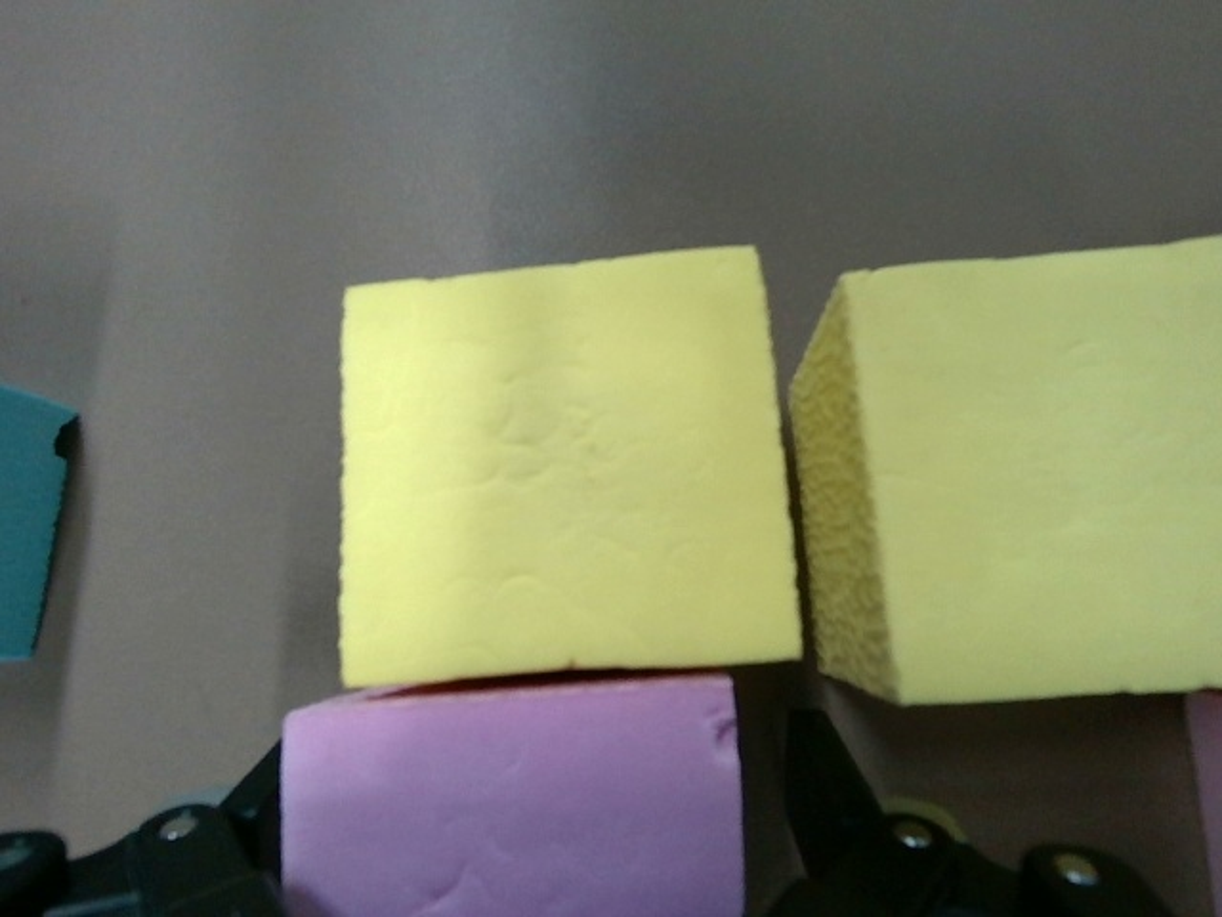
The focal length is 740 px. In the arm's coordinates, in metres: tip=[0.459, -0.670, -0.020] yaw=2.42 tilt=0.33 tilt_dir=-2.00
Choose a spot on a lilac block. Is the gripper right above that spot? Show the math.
Lilac block: at (512, 791)
Where the gripper would land: (570, 746)
Offset right in the picture: about 0.004 m
Offset up in the picture: about 0.005 m, ignoring height (the point only appears below the landing spot because of the viewpoint)
Picture right, in the arm's axes = (cos(yaw), sin(yaw)) = (cos(2.42), sin(2.42)) = (-0.751, 0.661)
Picture up, in the arm's axes = (-sin(yaw), cos(yaw)) = (-0.661, -0.751)
Move = offset right * picture right + offset up * picture up = 0.004 * (-0.751, 0.661) + 0.005 * (-0.661, -0.751) = (-0.006, -0.001) m
Goal = tip + move = (0.459, -0.670) + (-0.006, -0.001) = (0.453, -0.671) m
Length of the move = sqrt((-0.006)^2 + (-0.001)^2) = 0.006 m
Lined up (within 0.02 m)? 0.006 < 0.02, so yes
